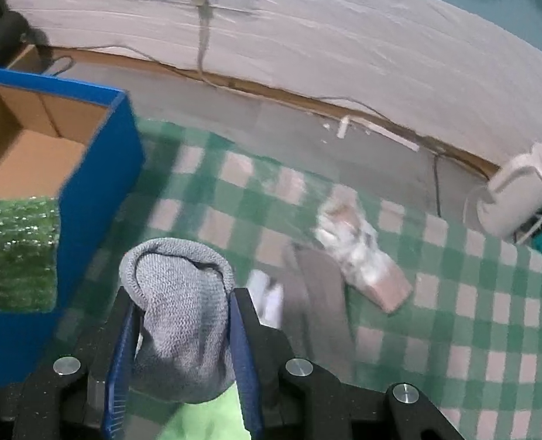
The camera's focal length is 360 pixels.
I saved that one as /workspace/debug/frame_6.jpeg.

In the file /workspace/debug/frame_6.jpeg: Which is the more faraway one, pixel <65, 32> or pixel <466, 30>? Pixel <65, 32>.
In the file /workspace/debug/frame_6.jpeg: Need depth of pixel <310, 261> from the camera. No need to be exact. ~288 mm.
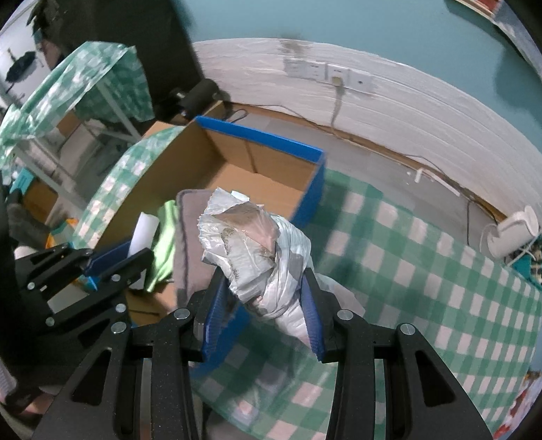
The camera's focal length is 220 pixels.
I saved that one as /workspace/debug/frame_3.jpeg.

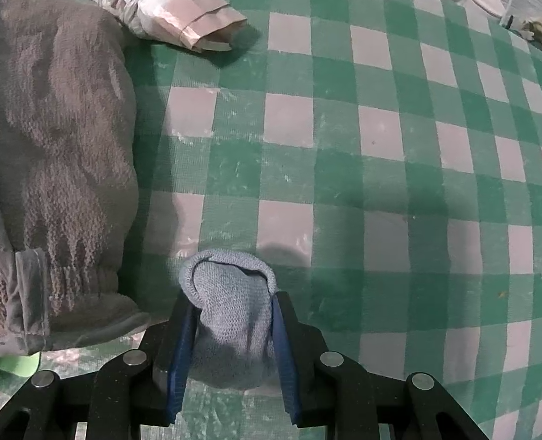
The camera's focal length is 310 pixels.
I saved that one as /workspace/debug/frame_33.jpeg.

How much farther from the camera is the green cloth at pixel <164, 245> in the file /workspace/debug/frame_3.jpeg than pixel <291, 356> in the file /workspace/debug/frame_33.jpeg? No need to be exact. 239 mm.
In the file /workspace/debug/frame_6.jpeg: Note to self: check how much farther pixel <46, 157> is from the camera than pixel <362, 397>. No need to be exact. ~304 mm.
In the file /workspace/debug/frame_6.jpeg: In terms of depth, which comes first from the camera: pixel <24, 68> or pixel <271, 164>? Pixel <271, 164>.
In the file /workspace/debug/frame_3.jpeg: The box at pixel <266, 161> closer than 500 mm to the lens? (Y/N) Y.
